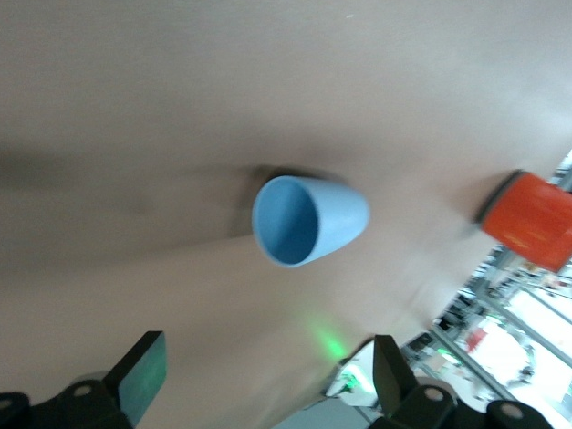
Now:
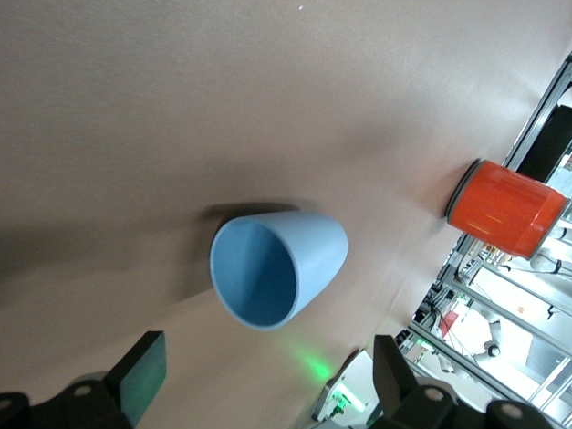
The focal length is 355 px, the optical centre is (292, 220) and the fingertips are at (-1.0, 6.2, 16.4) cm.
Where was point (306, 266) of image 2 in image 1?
[330, 224]
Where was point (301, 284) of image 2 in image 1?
[322, 235]
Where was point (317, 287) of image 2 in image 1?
[336, 244]
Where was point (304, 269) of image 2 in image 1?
[327, 224]
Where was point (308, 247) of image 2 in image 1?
[335, 210]
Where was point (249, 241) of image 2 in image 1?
[288, 196]
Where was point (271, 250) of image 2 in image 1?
[304, 208]
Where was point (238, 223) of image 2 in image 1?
[281, 180]
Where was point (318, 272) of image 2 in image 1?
[340, 232]
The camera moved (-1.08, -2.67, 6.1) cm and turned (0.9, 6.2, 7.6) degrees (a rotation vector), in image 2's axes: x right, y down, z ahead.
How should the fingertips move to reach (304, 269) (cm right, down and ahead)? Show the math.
Match in image 1: (327, 224)
Lens distortion: small
Corrected for the turn = (327, 224) rotated by (-0.9, -6.2, -7.6) degrees = (289, 227)
Disparity in y = 227 - 269 = -42 px
Pixels from centre = 227 - 220 = 7 px
Depth = (focal length * move down - pixels from centre * move ahead) / disparity = (355 * (-2.67) - 7 * 6.1) / (-42) = (-947.85 - 42.7) / (-42) = -990.55 / (-42) = 23.6 cm
Right of the camera = (x - centre x) * depth / focal length = (304 - 292) * 23.6 / 355 = 0.8 cm
Down from the camera = (y - centre y) * depth / focal length = (269 - 220) * 23.6 / 355 = 3.3 cm
From the fingertips = (right, down, depth) - fingertips = (0.8, 3.3, 23.6) - (-1.0, 6.2, 16.4) = (1.8, -2.9, 7.2) cm
Is that point where the fingertips would close? no
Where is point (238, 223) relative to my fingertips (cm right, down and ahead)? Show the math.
Match in image 1: (281, 180)
Lens distortion: small
Corrected for the turn = (281, 180) rotated by (-0.9, -6.2, -7.6) degrees = (238, 190)
Disparity in y = 190 - 223 = -33 px
Pixels from centre = 190 - 220 = -30 px
Depth = (focal length * move down - pixels from centre * move ahead) / disparity = (355 * (-2.67) - (-30) * 6.1) / (-33) = (-947.85 - (-183)) / (-33) = -764.85 / (-33) = 23.2 cm
Right of the camera = (x - centre x) * depth / focal length = (238 - 292) * 23.2 / 355 = -3.5 cm
Down from the camera = (y - centre y) * depth / focal length = (223 - 220) * 23.2 / 355 = 0.2 cm
From the fingertips = (right, down, depth) - fingertips = (-3.5, 0.2, 23.2) - (-1.0, 6.2, 16.4) = (-2.5, -6.0, 6.8) cm
Is that point where the fingertips would close? no
